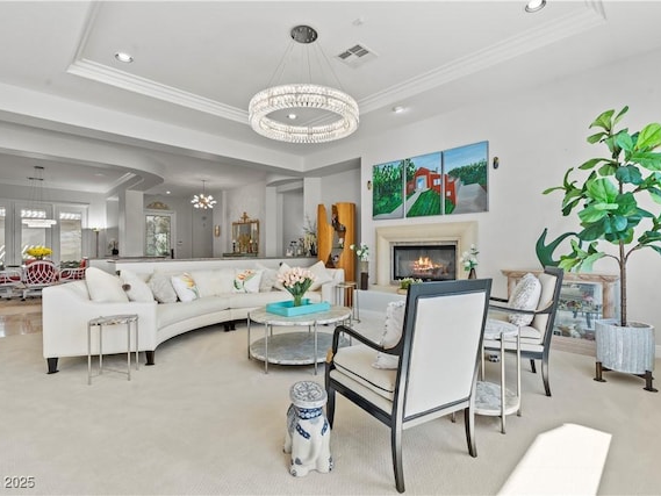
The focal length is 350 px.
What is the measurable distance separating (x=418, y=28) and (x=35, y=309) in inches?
314

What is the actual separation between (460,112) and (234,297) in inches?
160

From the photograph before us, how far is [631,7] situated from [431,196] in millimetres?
2874

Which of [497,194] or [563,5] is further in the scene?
[497,194]

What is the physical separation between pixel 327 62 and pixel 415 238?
9.22 ft

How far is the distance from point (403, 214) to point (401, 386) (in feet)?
14.0

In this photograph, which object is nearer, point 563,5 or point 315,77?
point 563,5

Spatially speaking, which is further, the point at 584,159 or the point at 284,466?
the point at 584,159

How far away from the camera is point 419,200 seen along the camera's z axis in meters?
5.42

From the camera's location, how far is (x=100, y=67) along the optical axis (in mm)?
3903

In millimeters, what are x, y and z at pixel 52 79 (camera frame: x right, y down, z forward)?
(-3022, -1838, 3958)

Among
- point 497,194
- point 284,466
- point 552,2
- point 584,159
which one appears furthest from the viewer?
point 497,194

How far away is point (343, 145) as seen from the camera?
6.54m

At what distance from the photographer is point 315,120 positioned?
5.55 metres

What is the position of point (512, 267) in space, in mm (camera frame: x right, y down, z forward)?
(2301, 248, 4404)

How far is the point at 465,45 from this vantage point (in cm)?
354

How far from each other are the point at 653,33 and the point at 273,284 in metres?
5.27

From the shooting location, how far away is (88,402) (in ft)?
8.58

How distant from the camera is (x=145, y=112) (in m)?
4.89

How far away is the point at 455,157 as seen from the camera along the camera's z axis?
4954mm

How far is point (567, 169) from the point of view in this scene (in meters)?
3.94

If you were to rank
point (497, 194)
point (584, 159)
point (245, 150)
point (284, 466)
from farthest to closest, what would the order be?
point (245, 150), point (497, 194), point (584, 159), point (284, 466)

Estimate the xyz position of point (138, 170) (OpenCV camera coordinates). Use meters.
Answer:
(-3.76, -1.53, 7.10)
